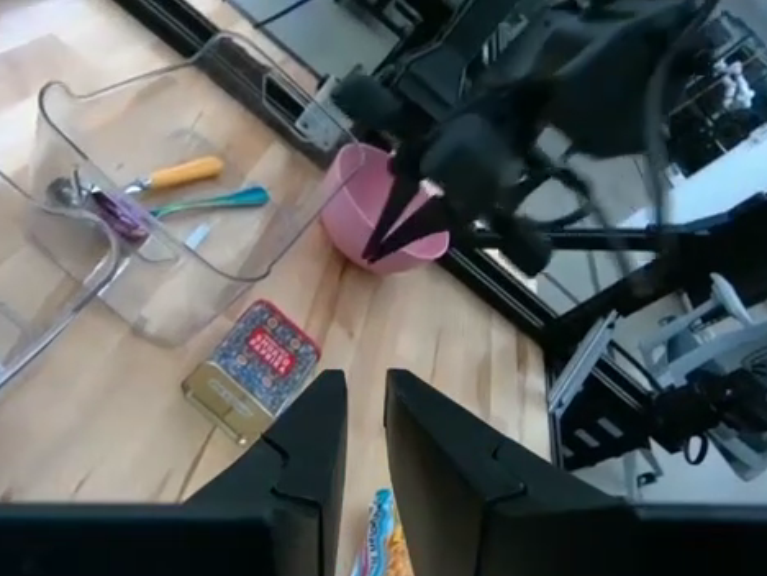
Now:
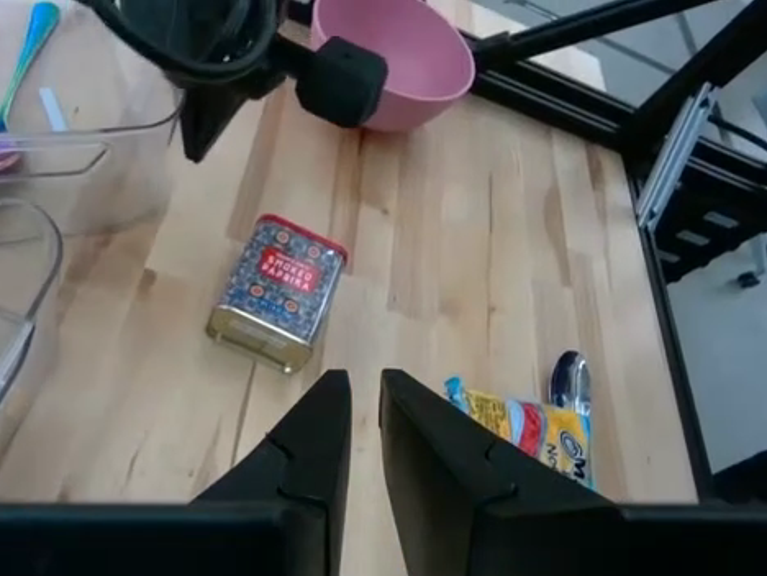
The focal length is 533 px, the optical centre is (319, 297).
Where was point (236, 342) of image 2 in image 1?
[204, 403]
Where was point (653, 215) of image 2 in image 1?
[560, 405]
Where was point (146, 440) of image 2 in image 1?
[99, 468]
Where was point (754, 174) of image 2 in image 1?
[639, 397]
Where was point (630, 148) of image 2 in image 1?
[550, 346]
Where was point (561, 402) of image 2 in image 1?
hidden
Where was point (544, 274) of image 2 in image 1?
hidden
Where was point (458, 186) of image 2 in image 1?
[412, 332]
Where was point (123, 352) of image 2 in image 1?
[101, 380]
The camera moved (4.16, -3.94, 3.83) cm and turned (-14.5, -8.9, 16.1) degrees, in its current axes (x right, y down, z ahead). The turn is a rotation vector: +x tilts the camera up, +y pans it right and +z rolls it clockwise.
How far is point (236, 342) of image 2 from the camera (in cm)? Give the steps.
Match in image 1: (204, 403)
Lens distortion: small
Corrected for the turn = (204, 403) rotated by (14.5, 8.9, -16.1) degrees = (303, 283)
Parallax in x = 303 - 236 = 67 px
Pixels from centre = 303 - 319 = -16 px
Depth = (focal length * move right - pixels from centre * move ahead) / parallax = (533 * 4.16 - (-16) * 3.83) / 67 = (2217.28 - (-61.28)) / 67 = 2278.56 / 67 = 34.0 cm
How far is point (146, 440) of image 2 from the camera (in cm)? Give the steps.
Match in image 1: (99, 468)
Lens distortion: small
Corrected for the turn = (99, 468) rotated by (14.5, 8.9, -16.1) degrees = (231, 362)
Parallax in x = 231 - 146 = 85 px
Pixels from centre = 231 - 319 = -88 px
Depth = (focal length * move right - pixels from centre * move ahead) / parallax = (533 * 4.16 - (-88) * 3.83) / 85 = (2217.28 - (-337.04)) / 85 = 2554.32 / 85 = 30.1 cm
